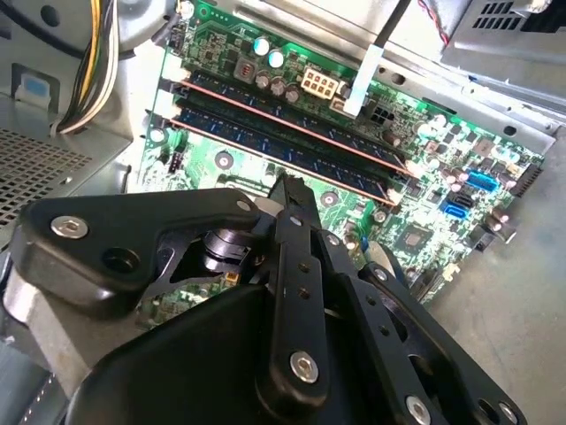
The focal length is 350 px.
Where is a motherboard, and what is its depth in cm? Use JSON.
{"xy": [403, 176], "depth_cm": 21.5}
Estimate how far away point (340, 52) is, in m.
0.202
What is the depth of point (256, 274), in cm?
10.6
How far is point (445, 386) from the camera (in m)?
0.086
